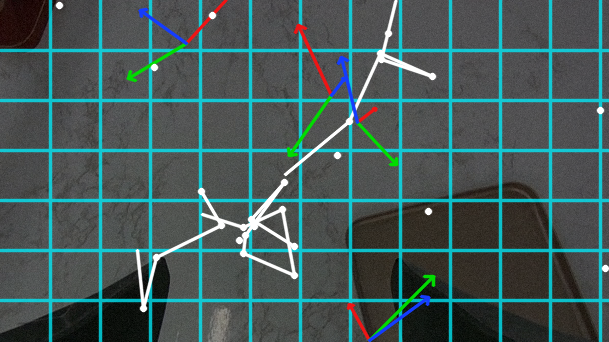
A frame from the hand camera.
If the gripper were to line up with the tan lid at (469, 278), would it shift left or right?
Right, no doubt.
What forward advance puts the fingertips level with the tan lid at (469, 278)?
About 4.5 inches, forward only.
